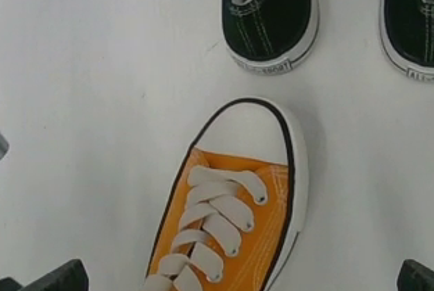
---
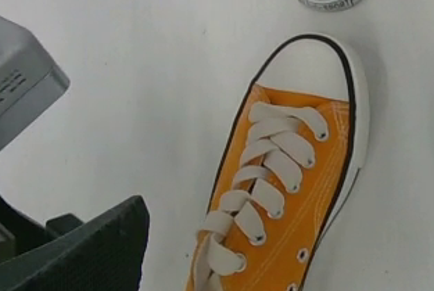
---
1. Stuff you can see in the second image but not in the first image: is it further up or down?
Down
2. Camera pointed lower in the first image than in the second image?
No
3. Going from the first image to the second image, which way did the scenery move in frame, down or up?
Up
